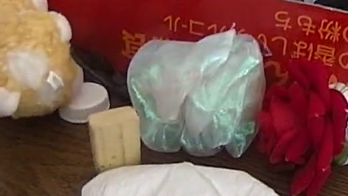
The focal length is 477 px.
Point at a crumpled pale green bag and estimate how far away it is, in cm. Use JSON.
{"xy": [199, 97], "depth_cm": 19.9}
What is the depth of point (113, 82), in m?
0.277
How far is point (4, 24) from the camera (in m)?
0.211
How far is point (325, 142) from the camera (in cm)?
19.2
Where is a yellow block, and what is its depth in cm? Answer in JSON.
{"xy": [114, 140], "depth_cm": 20.6}
